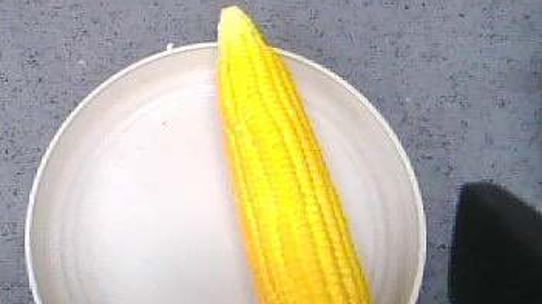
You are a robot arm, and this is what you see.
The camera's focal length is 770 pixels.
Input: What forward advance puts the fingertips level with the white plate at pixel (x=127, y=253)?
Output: Only counting the approach direction, the white plate at pixel (x=127, y=253) is forward of the fingertip plane by 22.3 cm.
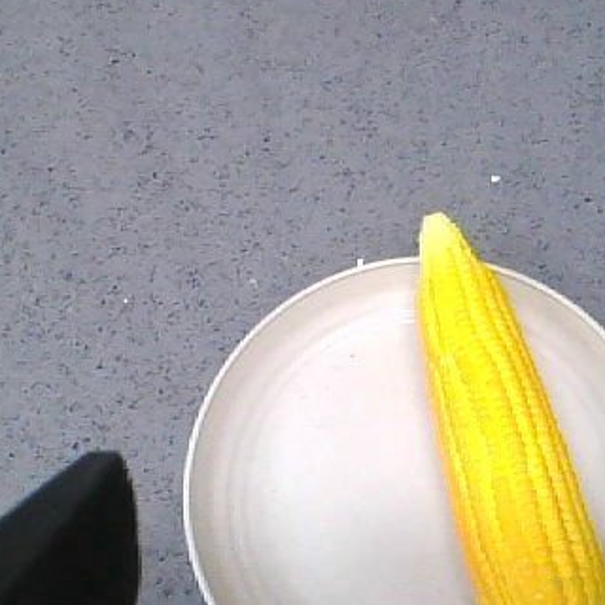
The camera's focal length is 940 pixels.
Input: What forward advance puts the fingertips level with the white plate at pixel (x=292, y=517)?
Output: Only counting the approach direction, the white plate at pixel (x=292, y=517) is forward of the fingertip plane by 22.3 cm.
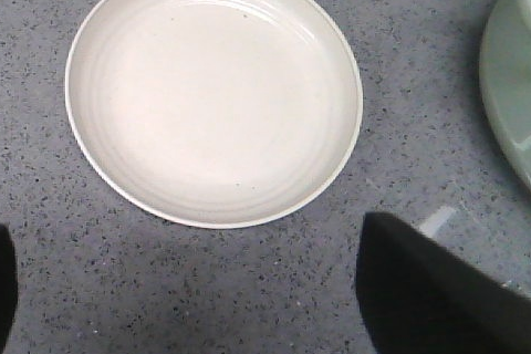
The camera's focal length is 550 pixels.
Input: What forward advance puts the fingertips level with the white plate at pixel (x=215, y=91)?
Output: Only counting the approach direction, the white plate at pixel (x=215, y=91) is forward of the fingertip plane by 25.6 cm.
